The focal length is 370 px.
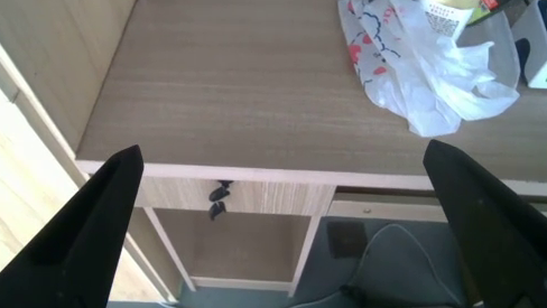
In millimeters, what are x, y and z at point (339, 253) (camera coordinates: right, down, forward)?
(190, 291, 1078)

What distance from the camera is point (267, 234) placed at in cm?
99.1

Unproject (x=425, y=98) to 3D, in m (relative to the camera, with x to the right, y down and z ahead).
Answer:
(0.168, -0.061, 0.426)

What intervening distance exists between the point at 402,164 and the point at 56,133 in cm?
37.8

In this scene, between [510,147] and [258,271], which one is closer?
[510,147]

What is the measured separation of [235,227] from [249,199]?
0.520 metres

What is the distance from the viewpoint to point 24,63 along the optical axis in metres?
0.313

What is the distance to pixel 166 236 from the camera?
666mm

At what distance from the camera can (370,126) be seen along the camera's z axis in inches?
18.23

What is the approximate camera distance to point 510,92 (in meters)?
0.376

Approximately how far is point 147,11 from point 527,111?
55.0cm

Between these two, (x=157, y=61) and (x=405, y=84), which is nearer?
(x=405, y=84)

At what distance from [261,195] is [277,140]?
88 millimetres

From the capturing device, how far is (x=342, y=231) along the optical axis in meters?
1.121

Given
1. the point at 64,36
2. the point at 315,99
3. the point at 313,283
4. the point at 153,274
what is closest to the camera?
the point at 64,36

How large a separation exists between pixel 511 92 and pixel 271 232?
2.351ft

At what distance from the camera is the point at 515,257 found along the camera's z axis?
8.8cm

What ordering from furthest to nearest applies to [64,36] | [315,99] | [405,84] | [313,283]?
[313,283] > [315,99] > [405,84] > [64,36]

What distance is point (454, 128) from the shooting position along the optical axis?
0.448 metres

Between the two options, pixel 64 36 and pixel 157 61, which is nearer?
pixel 64 36

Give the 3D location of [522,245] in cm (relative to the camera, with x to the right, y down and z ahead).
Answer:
(5.6, 2.1, 8.7)

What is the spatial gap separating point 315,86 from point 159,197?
25.7 centimetres

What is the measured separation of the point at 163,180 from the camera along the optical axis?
456 millimetres
